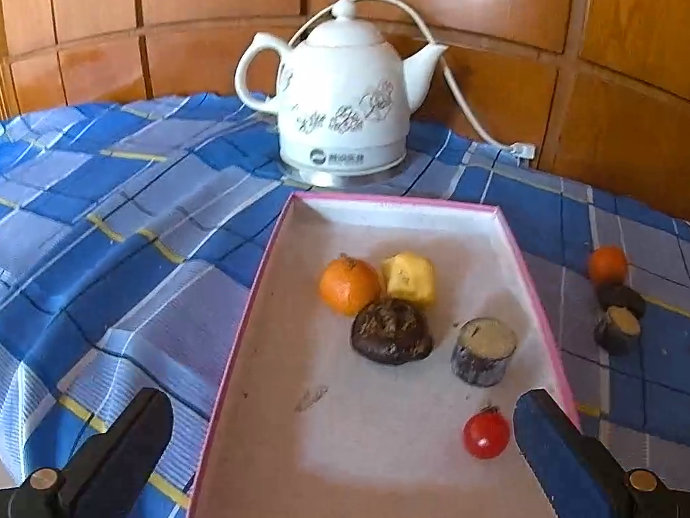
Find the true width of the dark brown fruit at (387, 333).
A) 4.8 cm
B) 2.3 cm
A)
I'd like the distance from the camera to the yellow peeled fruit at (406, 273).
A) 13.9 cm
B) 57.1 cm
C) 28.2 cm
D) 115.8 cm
C)
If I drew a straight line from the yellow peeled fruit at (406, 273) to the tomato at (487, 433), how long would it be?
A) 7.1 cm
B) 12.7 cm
B)
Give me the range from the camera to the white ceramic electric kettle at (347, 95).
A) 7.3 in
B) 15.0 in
B)
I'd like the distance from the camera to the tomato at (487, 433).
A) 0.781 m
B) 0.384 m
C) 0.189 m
C)
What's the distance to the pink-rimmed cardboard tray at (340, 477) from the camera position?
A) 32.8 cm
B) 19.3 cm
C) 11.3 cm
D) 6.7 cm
B)
